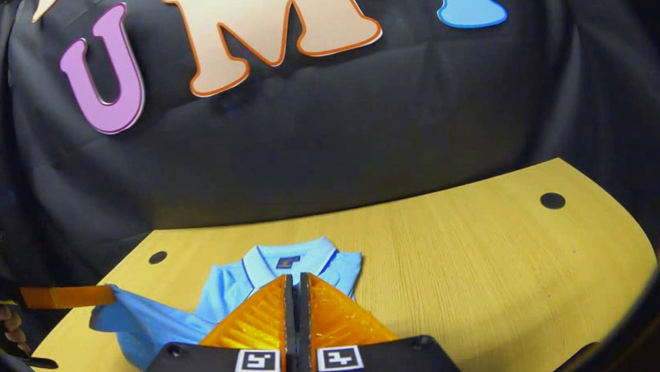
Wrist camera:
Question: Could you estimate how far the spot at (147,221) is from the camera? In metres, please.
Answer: 0.54 m.

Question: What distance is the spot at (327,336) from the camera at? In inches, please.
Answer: 3 in.

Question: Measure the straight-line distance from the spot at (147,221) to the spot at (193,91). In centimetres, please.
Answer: 40 cm.

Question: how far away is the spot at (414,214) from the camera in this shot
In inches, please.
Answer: 18 in.

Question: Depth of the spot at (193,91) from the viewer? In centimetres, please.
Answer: 39 cm.

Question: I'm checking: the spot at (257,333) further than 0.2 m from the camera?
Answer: No.

